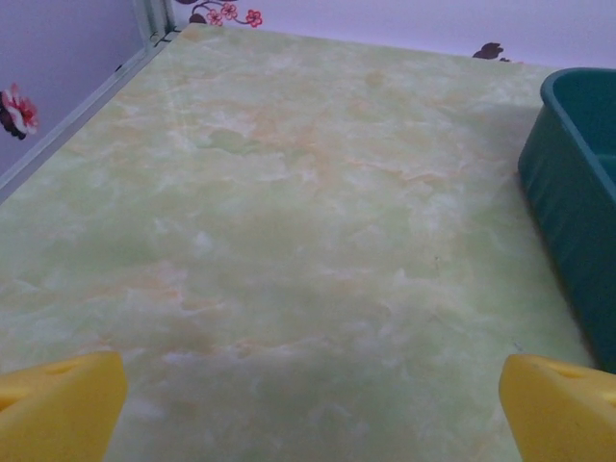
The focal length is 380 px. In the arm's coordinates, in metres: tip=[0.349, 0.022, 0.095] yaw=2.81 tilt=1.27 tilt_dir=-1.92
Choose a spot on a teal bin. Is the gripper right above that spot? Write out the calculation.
Teal bin: pixel (568, 159)
Spot straight below the gripper: (300, 440)
Gap right in the picture: about 0.136 m
Gap up in the picture: about 0.124 m
Picture right, in the arm's axes = (cos(yaw), sin(yaw)) = (cos(2.81), sin(2.81)) = (-0.946, 0.326)
Picture up, in the arm's axes = (-sin(yaw), cos(yaw)) = (-0.326, -0.946)
Move = gap right * picture right + gap up * picture up = 0.136 * (-0.946, 0.326) + 0.124 * (-0.326, -0.946) = (-0.169, -0.073) m
Goal = tip + move = (0.349, 0.022) + (-0.169, -0.073) = (0.180, -0.051) m
Length of the move = sqrt((-0.169)^2 + (-0.073)^2) = 0.184 m
Lined up (within 0.02 m)? 0.184 >= 0.02, so no
